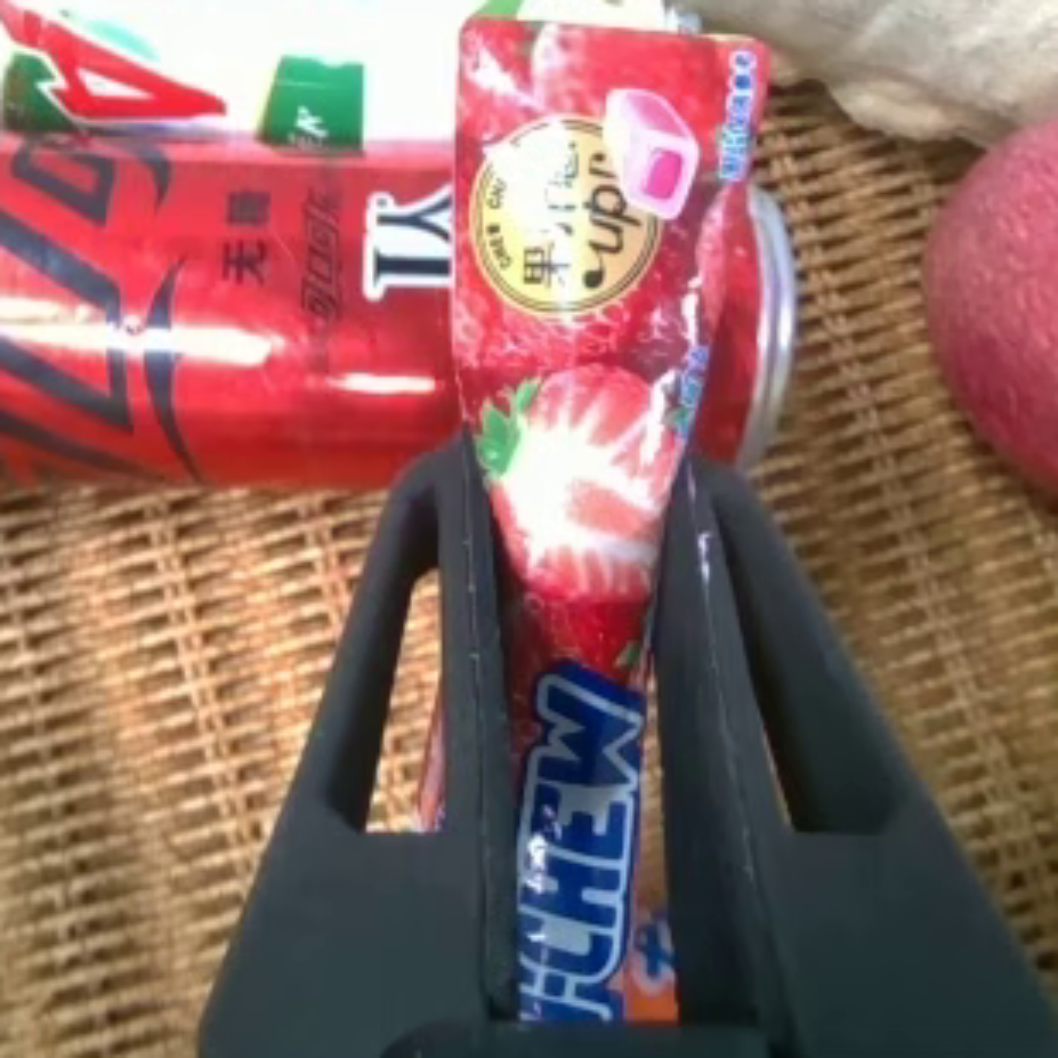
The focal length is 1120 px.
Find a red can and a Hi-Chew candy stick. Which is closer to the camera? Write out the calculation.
Red can: at (114, 309), depth: about 16.3 cm
Hi-Chew candy stick: at (607, 111), depth: about 10.6 cm
Compare the depths: 10.6 < 16.3
Closer: Hi-Chew candy stick
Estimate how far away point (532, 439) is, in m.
0.111
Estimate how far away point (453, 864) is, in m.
0.082
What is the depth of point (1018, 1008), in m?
0.071
